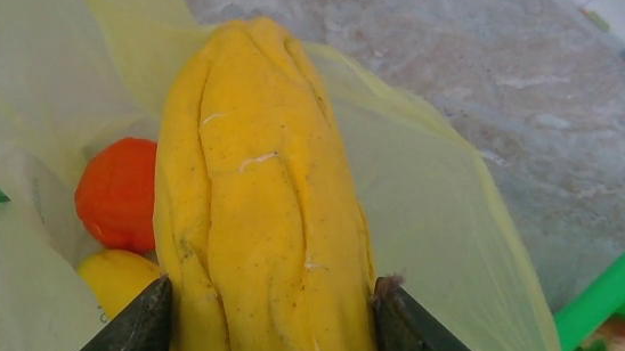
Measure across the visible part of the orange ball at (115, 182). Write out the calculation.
Real span ≈ 6.7 cm
Opposite edges: (114, 247), (116, 141)
Span in pixels = √((116 − 114)² + (247 − 141)²) = 106 px
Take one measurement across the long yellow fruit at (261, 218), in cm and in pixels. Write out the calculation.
Real span ≈ 4.5 cm
Opposite edges: (155, 226), (362, 211)
Span in pixels = √((362 − 155)² + (226 − 211)²) = 208 px
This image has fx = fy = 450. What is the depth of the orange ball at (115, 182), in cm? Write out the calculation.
Depth = focal length × real span / span in pixels = 450 × 6.7 / 106 = 28.4 cm
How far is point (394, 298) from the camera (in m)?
0.080
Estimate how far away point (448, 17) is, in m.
0.440
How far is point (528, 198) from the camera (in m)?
0.373
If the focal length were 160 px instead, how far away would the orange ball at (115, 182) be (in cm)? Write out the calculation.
Depth = focal length × real span / span in pixels = 160 × 6.7 / 106 = 10.1 cm
